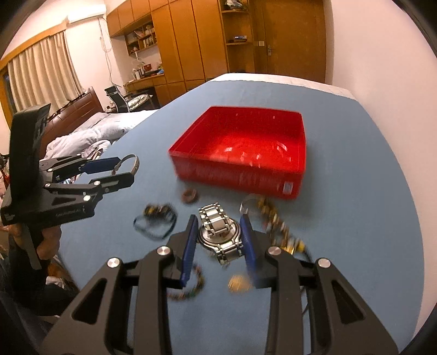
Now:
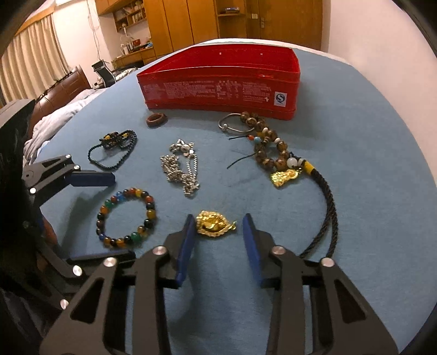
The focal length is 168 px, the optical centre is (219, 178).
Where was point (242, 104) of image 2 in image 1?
[258, 188]
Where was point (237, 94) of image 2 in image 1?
[254, 182]
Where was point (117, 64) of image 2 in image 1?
[129, 88]
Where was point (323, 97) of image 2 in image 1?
[324, 163]
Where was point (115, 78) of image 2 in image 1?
[128, 104]
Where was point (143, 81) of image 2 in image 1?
[176, 158]
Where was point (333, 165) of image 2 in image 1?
[320, 239]
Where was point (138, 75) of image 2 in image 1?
[171, 152]
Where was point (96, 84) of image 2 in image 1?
[108, 107]
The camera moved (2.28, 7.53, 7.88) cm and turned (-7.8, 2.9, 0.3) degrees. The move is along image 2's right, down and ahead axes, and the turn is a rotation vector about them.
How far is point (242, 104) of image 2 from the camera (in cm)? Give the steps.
Same point in image 1: (258, 188)
Lens distortion: too large to triangulate
Estimated depth: about 20.2 cm
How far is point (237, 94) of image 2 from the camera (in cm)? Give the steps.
Same point in image 1: (254, 182)
Lens distortion: too large to triangulate
Estimated depth: about 19.3 cm
